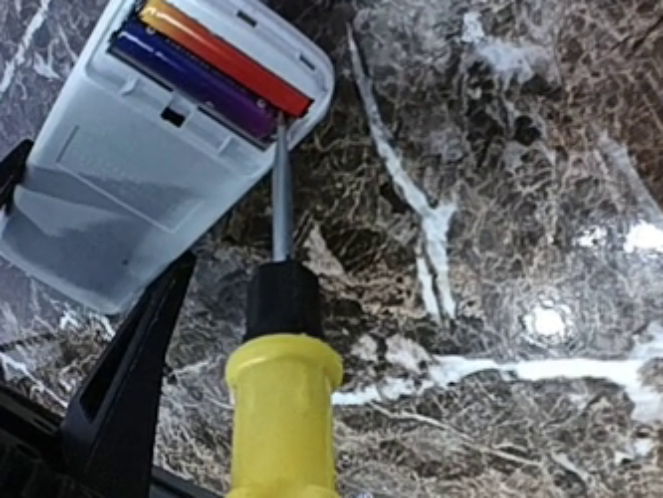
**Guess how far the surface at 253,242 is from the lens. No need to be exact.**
20cm from the camera.

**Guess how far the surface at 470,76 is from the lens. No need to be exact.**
13cm from the camera.

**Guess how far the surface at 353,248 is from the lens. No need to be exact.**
18cm from the camera.

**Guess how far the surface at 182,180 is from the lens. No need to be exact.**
17cm from the camera.

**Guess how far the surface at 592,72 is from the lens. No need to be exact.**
12cm from the camera.

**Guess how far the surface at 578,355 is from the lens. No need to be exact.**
14cm from the camera.

